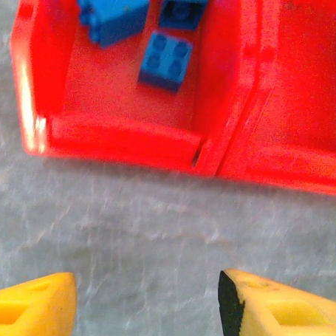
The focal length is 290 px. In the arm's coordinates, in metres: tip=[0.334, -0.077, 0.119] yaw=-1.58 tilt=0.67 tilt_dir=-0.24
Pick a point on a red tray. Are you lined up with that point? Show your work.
Red tray: at (124, 141)
Spot straight below the gripper: (119, 259)
Offset right in the picture ≈ -0.001 m
Offset up in the picture ≈ 0.071 m
Picture right, in the arm's axes = (cos(yaw), sin(yaw)) = (cos(-1.58), sin(-1.58)) = (-0.009, -1.000)
Picture up, in the arm's axes = (-sin(yaw), cos(yaw)) = (1.000, -0.009)
Move = offset right × picture right + offset up × picture up = -0.001 × (-0.009, -1.000) + 0.071 × (1.000, -0.009) = (0.071, 0.000) m
Goal = tip + move = (0.334, -0.077) + (0.071, 0.000) = (0.405, -0.077) m
Length of the move = √(0.071² + 0.000²) = 0.071 m
Lined up (within 0.02 m)? 0.071 ≥ 0.02, so no
